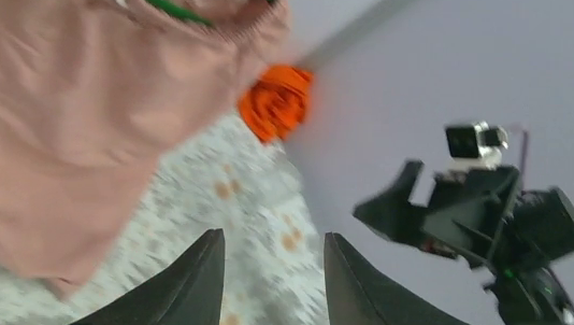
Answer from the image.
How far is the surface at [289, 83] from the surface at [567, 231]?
That's roughly 70.6 centimeters.

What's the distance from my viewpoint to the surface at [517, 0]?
That's 86.5 centimeters.

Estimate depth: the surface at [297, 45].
The camera is 104.1 centimeters from the surface at [297, 45].

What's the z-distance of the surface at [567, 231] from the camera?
Roughly 47.5 centimeters from the viewpoint.

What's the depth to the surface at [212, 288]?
11.3 centimeters from the camera.

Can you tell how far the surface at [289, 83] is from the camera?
The depth is 107.0 centimeters.

